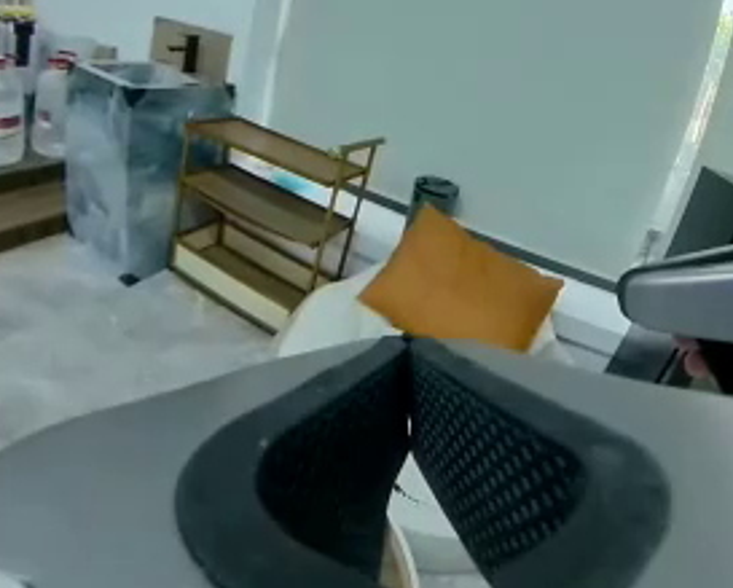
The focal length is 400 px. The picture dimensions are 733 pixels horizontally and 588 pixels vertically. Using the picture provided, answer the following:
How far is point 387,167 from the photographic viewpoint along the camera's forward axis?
165.2cm

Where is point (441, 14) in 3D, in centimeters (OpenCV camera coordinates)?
(28.1, -102.5, 124.4)

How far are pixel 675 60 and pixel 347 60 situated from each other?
1288 millimetres

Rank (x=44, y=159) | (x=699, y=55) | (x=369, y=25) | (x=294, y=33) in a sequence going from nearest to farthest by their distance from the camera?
(x=699, y=55) < (x=369, y=25) < (x=294, y=33) < (x=44, y=159)

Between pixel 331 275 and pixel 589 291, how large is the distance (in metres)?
1.024

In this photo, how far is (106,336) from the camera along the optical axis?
136.4 centimetres

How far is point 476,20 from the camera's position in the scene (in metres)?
1.204

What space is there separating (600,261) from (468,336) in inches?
26.36

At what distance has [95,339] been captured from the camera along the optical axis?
4.392 ft

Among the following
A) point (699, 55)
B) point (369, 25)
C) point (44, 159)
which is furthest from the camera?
point (44, 159)

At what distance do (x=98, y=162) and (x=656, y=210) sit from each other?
6.952 ft

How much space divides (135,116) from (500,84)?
1.323 meters

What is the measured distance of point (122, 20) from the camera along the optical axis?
1.720 meters

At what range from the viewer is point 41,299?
137.6cm

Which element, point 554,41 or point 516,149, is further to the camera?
point 516,149

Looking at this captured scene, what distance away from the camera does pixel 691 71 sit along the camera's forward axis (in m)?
0.989

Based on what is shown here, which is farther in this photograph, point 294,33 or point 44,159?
point 44,159

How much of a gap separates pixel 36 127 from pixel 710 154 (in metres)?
3.059

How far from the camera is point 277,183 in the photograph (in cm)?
163.4

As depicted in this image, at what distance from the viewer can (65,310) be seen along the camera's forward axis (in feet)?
4.552

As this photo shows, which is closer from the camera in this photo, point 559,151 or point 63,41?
point 559,151

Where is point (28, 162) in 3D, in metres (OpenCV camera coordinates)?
(-1.737, -0.516, 1.690)

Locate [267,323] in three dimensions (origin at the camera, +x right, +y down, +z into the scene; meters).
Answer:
(-0.366, 0.118, 1.562)
